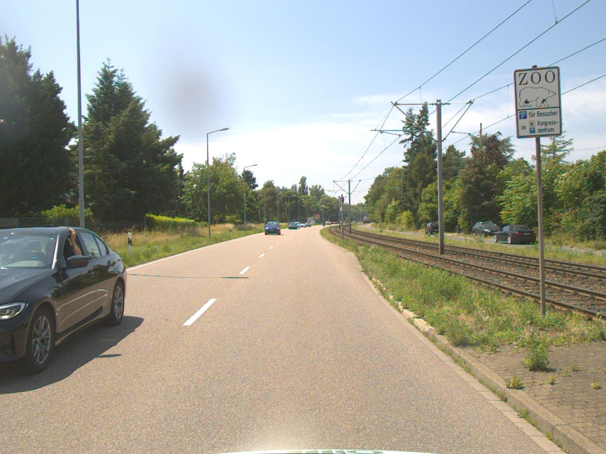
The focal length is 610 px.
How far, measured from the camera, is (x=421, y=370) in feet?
21.7

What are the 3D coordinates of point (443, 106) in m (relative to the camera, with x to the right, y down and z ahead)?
(6.99, -5.73, 30.40)

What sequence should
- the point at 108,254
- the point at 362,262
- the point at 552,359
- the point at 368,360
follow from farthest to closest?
the point at 362,262, the point at 108,254, the point at 368,360, the point at 552,359

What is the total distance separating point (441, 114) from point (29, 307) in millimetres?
26491

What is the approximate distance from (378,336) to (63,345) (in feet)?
13.5

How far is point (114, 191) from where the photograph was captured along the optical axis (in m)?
55.2

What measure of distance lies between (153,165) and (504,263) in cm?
4310

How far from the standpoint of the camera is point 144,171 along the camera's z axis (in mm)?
56098

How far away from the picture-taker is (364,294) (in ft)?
43.8

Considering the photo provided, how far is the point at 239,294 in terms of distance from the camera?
13173 millimetres

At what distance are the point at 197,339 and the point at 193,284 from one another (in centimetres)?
733

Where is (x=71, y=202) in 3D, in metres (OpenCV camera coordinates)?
(-19.58, -1.99, 51.75)

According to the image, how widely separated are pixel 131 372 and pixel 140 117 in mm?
54980

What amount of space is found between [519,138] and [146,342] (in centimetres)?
563

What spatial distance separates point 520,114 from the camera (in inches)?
322

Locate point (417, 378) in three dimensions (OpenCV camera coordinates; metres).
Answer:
(1.18, 1.50, 6.36)

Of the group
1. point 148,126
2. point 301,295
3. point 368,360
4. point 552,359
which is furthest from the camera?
point 148,126

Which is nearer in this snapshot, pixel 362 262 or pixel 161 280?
pixel 161 280

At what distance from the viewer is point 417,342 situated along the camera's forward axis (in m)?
8.17

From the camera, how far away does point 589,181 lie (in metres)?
37.8

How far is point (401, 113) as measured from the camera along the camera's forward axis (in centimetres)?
3015

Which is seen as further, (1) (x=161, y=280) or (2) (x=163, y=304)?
(1) (x=161, y=280)

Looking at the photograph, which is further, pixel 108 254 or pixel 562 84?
pixel 108 254
